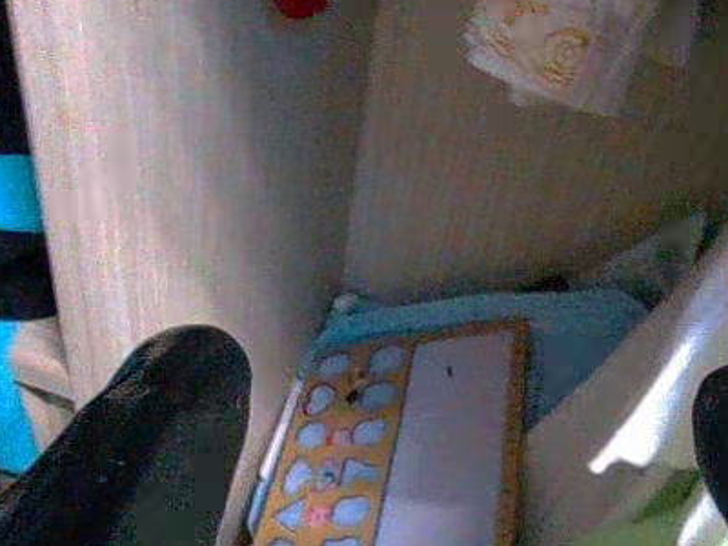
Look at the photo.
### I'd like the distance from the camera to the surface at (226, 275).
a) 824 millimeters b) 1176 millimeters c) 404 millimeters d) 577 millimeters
c)

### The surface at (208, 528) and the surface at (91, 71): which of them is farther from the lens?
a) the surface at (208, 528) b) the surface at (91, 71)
b)

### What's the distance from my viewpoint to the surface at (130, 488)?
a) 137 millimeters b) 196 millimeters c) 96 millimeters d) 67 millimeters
d)

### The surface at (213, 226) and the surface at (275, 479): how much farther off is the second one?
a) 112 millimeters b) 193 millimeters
b)

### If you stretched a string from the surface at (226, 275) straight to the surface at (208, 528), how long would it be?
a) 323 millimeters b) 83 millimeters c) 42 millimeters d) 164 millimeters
a)

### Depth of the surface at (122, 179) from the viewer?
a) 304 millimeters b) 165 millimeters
a)

